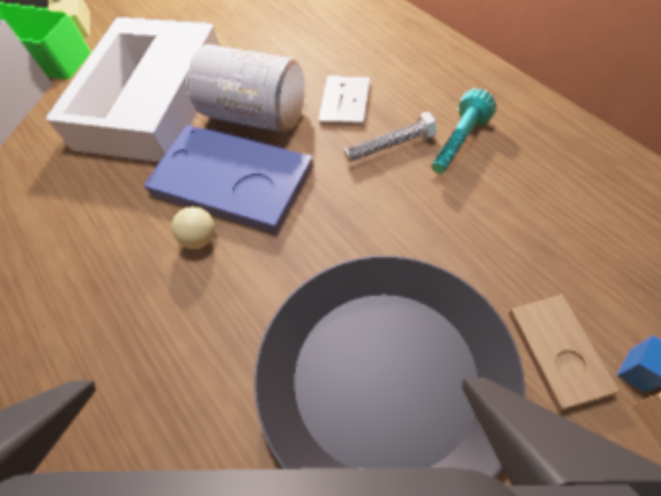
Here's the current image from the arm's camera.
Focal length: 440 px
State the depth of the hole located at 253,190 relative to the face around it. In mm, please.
3
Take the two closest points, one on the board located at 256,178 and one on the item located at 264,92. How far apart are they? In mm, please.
16
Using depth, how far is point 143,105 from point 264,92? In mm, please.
138
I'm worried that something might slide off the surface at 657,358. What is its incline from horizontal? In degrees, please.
1
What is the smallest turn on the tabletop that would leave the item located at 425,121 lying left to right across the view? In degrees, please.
22
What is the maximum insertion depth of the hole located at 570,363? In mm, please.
4
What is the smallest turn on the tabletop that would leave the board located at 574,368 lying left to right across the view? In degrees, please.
75
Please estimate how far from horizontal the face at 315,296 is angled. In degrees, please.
37
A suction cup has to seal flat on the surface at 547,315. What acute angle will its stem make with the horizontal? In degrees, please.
90
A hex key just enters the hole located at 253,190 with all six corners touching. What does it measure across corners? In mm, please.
44
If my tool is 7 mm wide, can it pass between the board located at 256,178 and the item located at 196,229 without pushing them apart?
yes
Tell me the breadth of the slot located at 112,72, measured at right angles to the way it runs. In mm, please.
54
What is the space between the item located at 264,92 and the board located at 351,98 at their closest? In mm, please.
21
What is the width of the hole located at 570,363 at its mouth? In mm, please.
23
